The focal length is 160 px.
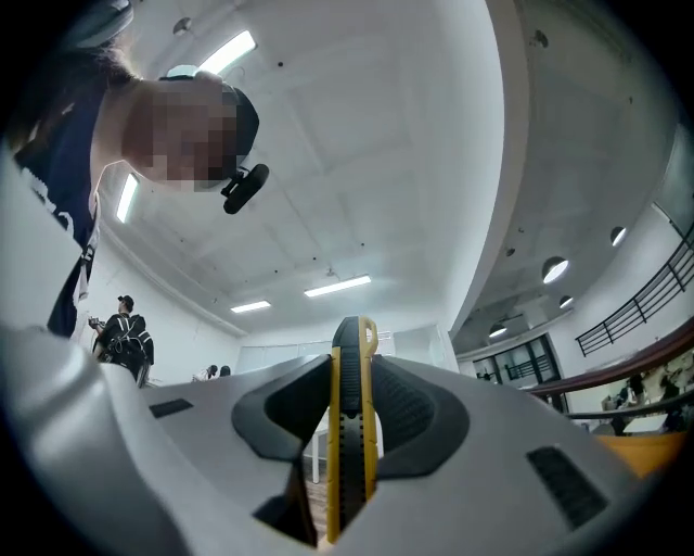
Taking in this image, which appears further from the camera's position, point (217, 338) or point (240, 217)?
point (217, 338)

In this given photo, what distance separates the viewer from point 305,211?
267.7 centimetres

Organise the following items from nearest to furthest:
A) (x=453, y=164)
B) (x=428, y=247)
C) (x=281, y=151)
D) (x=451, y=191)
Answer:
1. (x=453, y=164)
2. (x=451, y=191)
3. (x=281, y=151)
4. (x=428, y=247)

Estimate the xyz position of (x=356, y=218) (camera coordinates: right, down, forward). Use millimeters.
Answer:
(111, -1021, 2787)

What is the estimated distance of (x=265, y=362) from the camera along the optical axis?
3766 millimetres

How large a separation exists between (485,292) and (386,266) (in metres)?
3.211

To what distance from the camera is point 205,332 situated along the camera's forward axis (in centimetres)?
358.2

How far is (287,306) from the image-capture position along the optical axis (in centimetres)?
442.4

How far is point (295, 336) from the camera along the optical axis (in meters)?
3.894

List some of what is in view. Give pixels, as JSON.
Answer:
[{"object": "knife", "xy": [349, 433]}]

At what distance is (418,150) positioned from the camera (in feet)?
6.114

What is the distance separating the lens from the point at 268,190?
2357mm

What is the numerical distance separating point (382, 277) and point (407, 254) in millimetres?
806

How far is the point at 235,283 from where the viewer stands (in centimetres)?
422.6

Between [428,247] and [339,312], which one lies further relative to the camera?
[339,312]

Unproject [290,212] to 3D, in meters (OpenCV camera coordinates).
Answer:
(-1.050, -1.135, 2.680)

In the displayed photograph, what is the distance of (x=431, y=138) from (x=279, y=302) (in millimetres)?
4877

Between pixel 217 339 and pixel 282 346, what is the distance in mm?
2126
